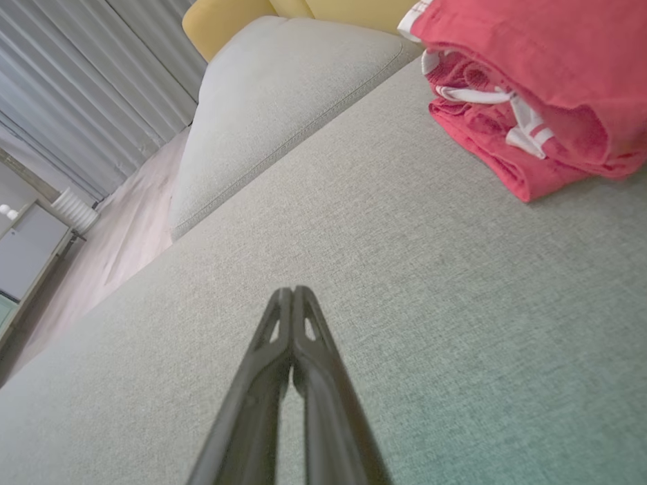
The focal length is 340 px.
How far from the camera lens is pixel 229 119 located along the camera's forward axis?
2.404 ft

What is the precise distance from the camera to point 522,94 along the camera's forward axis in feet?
0.51

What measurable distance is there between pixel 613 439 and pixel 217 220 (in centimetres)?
37.1

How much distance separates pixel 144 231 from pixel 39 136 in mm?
2417

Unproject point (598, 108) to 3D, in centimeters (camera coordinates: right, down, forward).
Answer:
(9.8, -4.8, 13.2)

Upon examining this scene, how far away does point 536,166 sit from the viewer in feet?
0.59

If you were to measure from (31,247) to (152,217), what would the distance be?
3.647 ft

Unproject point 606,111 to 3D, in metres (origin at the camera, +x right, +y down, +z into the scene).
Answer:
(0.101, -0.046, 0.131)

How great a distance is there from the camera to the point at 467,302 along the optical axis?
0.546 ft

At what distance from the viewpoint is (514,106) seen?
0.20 metres

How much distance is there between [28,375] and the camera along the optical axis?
0.43 metres

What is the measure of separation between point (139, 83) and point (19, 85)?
110.6 centimetres

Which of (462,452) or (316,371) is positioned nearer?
(316,371)

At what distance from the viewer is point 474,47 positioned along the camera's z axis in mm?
166

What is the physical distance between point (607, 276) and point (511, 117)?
103mm

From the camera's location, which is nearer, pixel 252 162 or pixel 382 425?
pixel 382 425

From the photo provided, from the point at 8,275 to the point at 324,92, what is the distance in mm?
2525

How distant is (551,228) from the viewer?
0.559 ft

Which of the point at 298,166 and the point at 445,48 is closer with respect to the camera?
the point at 445,48

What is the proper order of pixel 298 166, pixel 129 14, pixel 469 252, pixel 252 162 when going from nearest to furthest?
1. pixel 469 252
2. pixel 298 166
3. pixel 252 162
4. pixel 129 14

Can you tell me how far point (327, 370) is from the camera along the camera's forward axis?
2.73 inches

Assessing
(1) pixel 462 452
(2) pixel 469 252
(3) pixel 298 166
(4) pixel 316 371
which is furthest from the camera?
(3) pixel 298 166

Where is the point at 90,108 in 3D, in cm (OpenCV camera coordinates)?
(-229.5, -133.5, 321.3)
